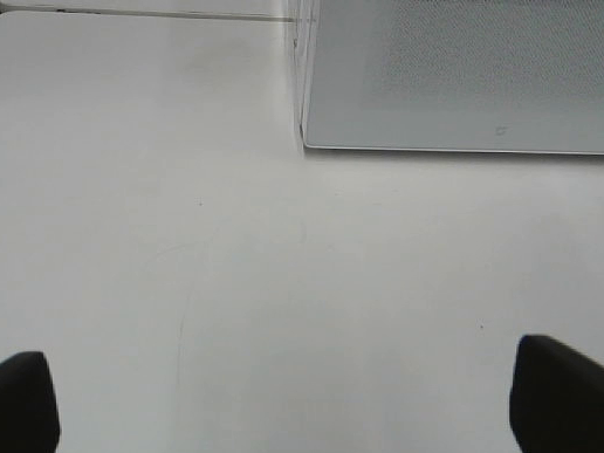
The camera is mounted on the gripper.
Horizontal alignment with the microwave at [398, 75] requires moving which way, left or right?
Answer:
right
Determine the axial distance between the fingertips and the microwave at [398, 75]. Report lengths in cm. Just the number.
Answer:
40
